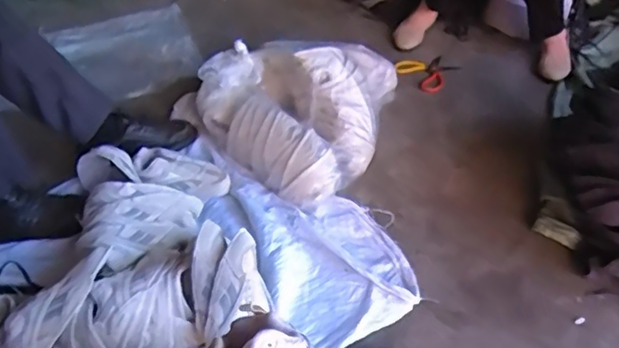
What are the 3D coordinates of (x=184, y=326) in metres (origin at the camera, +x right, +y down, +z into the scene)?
(-0.198, 0.242, 0.867)

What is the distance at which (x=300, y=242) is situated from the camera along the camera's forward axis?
1.08 m

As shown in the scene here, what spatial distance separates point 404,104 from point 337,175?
36.8 centimetres

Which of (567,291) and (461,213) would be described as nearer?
(567,291)

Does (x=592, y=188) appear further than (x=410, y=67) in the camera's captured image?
No

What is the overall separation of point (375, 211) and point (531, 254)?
324 millimetres

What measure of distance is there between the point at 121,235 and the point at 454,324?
61.1cm

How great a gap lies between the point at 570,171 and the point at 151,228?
2.522ft

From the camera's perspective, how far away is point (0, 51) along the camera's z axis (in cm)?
89.2

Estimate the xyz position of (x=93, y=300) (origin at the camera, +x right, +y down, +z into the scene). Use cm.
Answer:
(-32.6, 19.1, 82.3)

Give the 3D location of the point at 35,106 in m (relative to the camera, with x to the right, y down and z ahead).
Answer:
(-0.505, -0.125, 1.004)

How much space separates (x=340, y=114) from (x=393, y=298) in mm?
395

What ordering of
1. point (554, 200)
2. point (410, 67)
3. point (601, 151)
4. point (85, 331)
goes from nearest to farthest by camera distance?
1. point (85, 331)
2. point (601, 151)
3. point (554, 200)
4. point (410, 67)

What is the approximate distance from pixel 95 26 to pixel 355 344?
1.04m

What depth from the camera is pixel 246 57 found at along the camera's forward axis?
118.0cm

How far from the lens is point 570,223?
110.5cm

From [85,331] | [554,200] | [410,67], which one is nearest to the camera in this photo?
[85,331]

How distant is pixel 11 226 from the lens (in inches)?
39.46

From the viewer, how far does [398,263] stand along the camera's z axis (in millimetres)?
1076

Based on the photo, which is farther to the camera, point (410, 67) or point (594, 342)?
point (410, 67)

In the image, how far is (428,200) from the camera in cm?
118.8

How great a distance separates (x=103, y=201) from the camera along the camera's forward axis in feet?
3.24

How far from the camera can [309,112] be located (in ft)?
3.85
